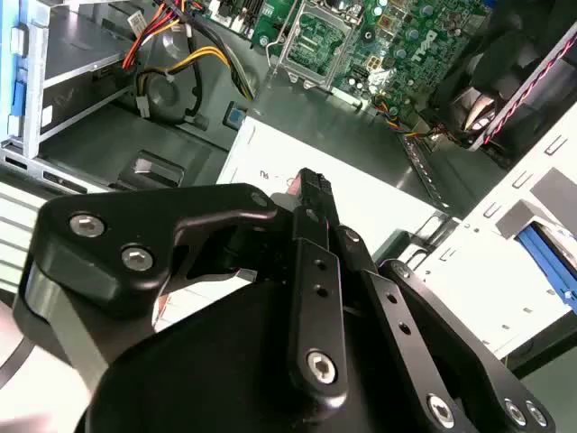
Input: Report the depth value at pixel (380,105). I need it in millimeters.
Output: 325
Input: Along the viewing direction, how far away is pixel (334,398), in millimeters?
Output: 60
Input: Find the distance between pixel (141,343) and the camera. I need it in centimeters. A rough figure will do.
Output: 6
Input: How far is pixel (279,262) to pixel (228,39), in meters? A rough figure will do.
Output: 0.26
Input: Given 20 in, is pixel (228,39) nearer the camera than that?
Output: yes
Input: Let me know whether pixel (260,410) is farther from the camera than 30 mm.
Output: yes
